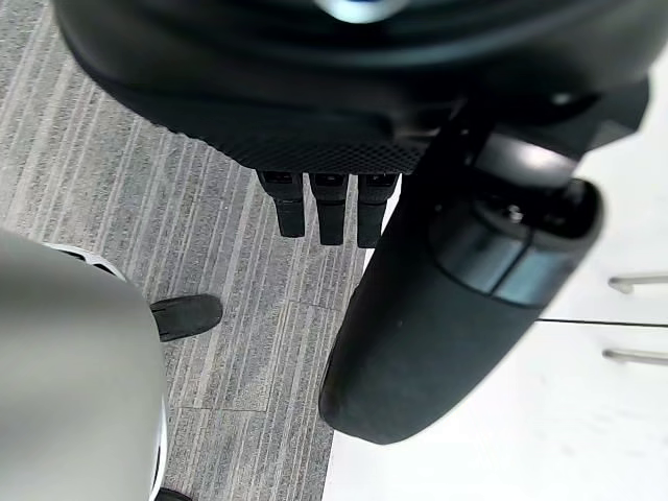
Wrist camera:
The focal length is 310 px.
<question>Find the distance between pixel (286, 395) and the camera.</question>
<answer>619 mm</answer>
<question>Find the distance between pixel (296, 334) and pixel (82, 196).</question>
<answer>430 mm</answer>
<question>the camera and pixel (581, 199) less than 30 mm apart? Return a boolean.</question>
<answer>false</answer>
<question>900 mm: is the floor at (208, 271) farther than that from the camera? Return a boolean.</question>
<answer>false</answer>
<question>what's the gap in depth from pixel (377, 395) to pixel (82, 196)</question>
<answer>430 mm</answer>
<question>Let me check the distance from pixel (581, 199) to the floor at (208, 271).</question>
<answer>601 mm</answer>
